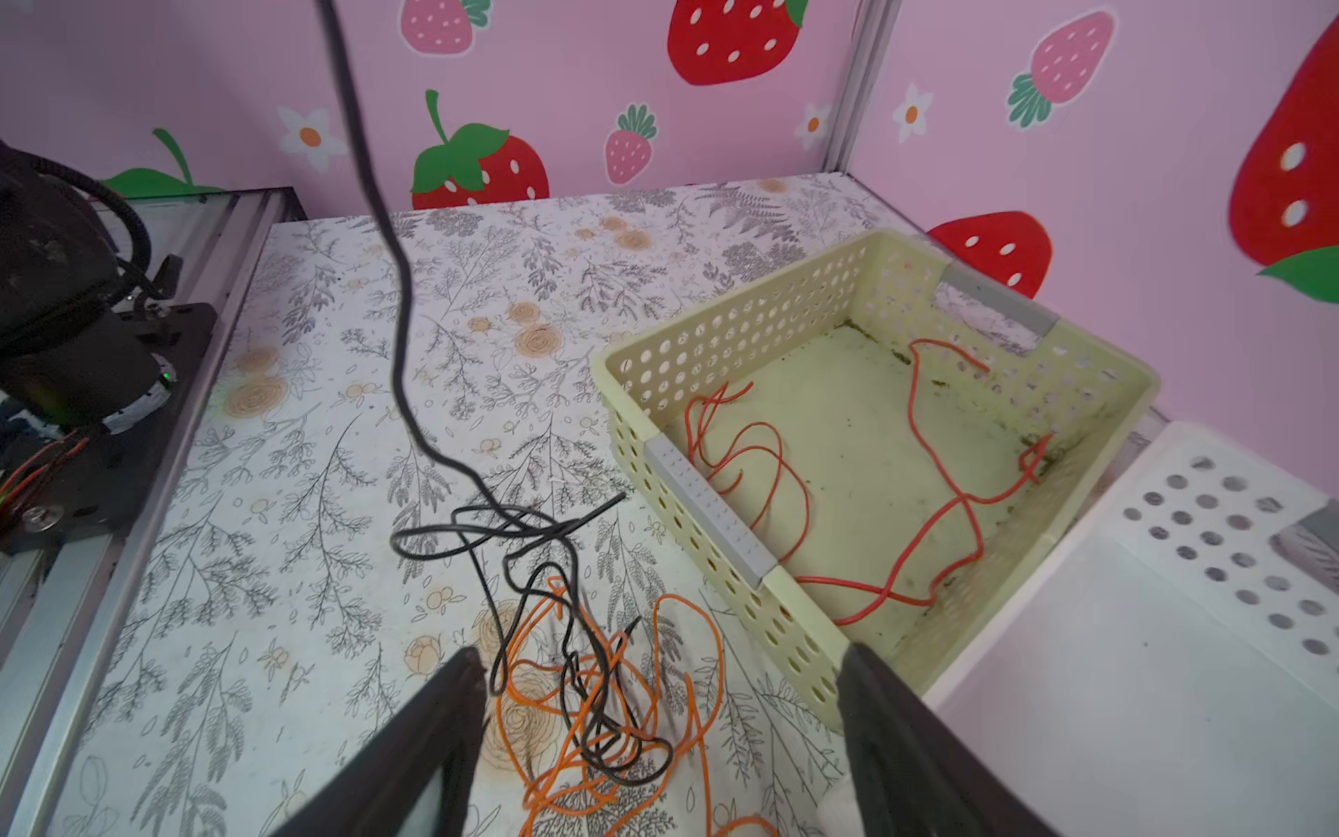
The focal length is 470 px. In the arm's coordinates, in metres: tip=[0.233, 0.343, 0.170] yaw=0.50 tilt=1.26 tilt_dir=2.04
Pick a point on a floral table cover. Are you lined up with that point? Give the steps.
Floral table cover: at (286, 632)
Where the gripper would land if lowered vertically: (620, 804)
Gap right in the picture ≈ -0.174 m
Gap up in the picture ≈ 0.065 m
Picture right, in the arm's axes = (cos(yaw), sin(yaw)) = (cos(0.50), sin(0.50)) = (0.878, 0.479)
Picture up, in the arm's axes = (-sin(yaw), cos(yaw)) = (-0.479, 0.878)
Move = gap right × picture right + gap up × picture up = -0.174 × (0.878, 0.479) + 0.065 × (-0.479, 0.878) = (-0.184, -0.026) m
Target = tip + move = (0.233, 0.343) + (-0.184, -0.026) = (0.049, 0.317) m
Distance to move = √((-0.184)² + (-0.026)²) = 0.186 m
Lined up (within 0.02 m)? 0.186 ≥ 0.02, so no
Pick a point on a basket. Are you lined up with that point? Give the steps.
Basket: at (811, 333)
Where the gripper would land if lowered vertically: (620, 804)
Gap right in the picture ≈ 0.149 m
Gap up in the picture ≈ 0.302 m
Picture right, in the arm's axes = (cos(yaw), sin(yaw)) = (cos(0.50), sin(0.50)) = (0.878, 0.479)
Picture up, in the arm's axes = (-sin(yaw), cos(yaw)) = (-0.479, 0.878)
Move = gap right × picture right + gap up × picture up = 0.149 × (0.878, 0.479) + 0.302 × (-0.479, 0.878) = (-0.014, 0.337) m
Target = tip + move = (0.233, 0.343) + (-0.014, 0.337) = (0.219, 0.680) m
Distance to move = √((-0.014)² + 0.337²) = 0.337 m
Lined up (within 0.02 m)? 0.337 ≥ 0.02, so no
